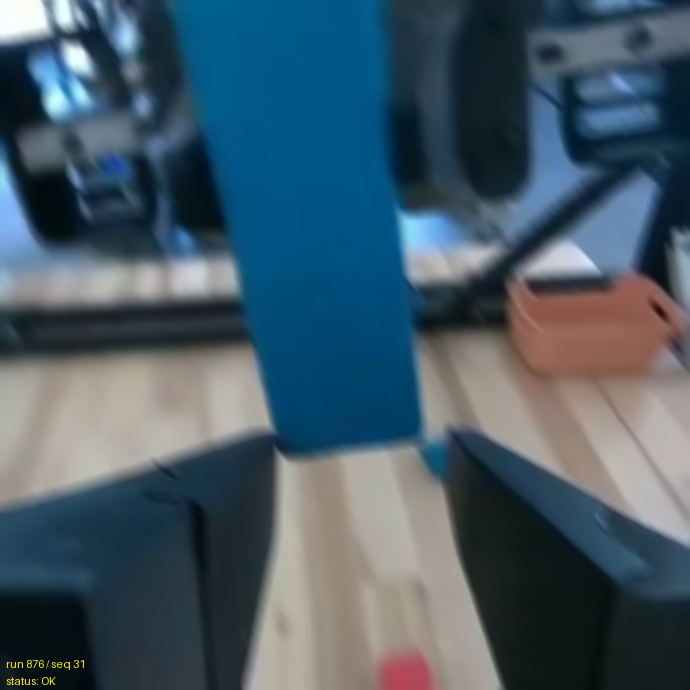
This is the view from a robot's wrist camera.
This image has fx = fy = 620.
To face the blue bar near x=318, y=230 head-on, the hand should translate 0.8 cm to the left and 4.1 cm up.
